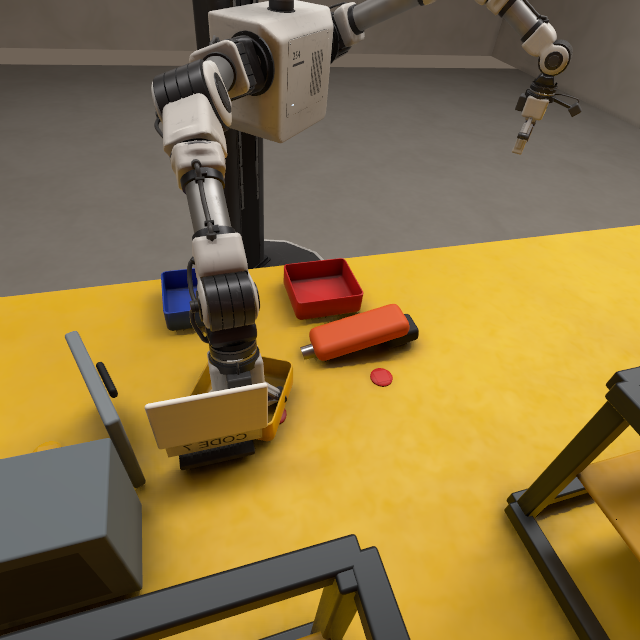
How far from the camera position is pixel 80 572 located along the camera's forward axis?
40.9 cm

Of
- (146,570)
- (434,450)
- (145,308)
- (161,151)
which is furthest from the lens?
(161,151)

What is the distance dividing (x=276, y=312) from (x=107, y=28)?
5.195 meters

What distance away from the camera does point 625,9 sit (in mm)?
4108

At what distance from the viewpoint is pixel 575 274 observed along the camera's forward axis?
3.279 ft

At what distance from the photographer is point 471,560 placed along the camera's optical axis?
0.536 m

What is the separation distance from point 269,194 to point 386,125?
5.215ft

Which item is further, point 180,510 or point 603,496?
point 180,510

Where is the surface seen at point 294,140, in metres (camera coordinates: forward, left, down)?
(3.283, 0.192, -1.351)

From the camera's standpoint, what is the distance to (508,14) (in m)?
1.034

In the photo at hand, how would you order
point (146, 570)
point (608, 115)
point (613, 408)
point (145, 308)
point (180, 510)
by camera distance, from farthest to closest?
1. point (608, 115)
2. point (145, 308)
3. point (180, 510)
4. point (146, 570)
5. point (613, 408)

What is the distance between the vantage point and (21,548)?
36.3 centimetres

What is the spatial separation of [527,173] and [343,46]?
244.3 cm

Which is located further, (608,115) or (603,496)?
(608,115)

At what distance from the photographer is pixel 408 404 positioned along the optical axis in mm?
698

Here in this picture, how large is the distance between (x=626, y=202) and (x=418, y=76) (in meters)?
2.848

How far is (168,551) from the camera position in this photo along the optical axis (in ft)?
1.693

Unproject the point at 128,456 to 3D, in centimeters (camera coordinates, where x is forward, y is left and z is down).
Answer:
(51.0, 22.4, 16.0)

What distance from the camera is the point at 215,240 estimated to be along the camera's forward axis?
54.2 centimetres

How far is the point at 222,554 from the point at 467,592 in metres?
0.291

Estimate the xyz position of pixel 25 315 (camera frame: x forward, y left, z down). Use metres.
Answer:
(0.771, 0.520, -0.008)

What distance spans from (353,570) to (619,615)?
43.6 cm

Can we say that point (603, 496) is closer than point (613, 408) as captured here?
No
